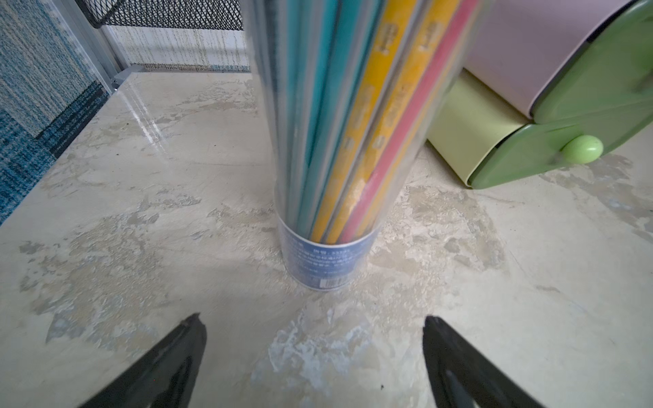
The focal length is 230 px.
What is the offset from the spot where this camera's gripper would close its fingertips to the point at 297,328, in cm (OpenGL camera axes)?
(-1.2, -3.1, -5.7)

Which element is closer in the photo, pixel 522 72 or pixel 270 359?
pixel 270 359

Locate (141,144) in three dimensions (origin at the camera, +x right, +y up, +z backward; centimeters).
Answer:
(-19.1, 5.5, -25.1)

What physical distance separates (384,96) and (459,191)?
210mm

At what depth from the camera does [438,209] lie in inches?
8.42

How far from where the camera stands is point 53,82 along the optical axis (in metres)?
0.291

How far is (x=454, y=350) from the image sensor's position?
8.0 centimetres

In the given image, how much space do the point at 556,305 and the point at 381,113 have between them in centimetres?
21.2

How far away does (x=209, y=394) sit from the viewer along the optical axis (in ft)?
0.429

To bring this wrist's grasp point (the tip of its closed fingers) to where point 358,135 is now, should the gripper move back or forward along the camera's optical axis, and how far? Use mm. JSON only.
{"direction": "back", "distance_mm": 26}

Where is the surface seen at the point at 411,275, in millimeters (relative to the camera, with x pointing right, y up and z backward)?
(74, -56, -176)

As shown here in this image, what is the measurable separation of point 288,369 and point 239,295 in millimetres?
55

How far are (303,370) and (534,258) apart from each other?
20.1 centimetres

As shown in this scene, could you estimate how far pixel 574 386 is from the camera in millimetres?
140

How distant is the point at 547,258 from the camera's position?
0.189 meters

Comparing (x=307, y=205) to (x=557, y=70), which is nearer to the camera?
(x=307, y=205)

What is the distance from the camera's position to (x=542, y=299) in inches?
6.68

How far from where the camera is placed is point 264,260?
17.8cm

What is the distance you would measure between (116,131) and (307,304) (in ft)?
0.932

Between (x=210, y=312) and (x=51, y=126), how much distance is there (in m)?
0.320

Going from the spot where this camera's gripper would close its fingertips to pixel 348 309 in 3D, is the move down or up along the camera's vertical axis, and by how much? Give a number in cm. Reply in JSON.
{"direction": "down", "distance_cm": 2.2}

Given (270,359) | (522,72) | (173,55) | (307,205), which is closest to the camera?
(307,205)

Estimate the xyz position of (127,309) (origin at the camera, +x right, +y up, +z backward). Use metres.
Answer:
(-0.128, -0.071, -0.155)

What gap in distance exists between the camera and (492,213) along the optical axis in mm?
213

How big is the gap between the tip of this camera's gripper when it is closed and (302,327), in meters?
0.065

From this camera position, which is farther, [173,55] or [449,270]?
[173,55]

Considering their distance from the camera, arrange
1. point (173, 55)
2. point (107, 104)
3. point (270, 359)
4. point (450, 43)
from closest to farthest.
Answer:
point (450, 43)
point (270, 359)
point (107, 104)
point (173, 55)
